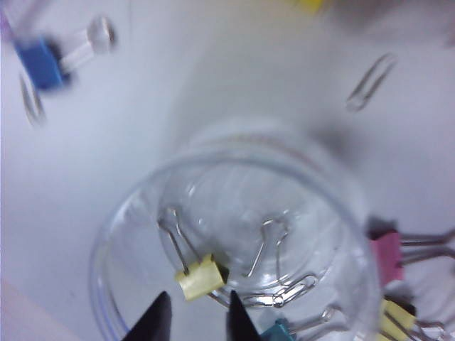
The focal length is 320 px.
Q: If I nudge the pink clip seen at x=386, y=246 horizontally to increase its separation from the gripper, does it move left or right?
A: Right
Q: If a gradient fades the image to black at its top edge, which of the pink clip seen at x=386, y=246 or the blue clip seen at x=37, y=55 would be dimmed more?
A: The blue clip
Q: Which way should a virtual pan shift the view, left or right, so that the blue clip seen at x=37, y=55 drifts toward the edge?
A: Right
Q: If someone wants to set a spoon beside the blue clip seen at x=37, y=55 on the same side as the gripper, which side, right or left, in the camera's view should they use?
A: Right
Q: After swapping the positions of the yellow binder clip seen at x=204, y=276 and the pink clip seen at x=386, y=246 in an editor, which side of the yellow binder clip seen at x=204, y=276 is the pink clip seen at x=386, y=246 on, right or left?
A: Left
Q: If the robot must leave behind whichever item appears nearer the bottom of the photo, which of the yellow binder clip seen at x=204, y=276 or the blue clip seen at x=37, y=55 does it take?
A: The blue clip
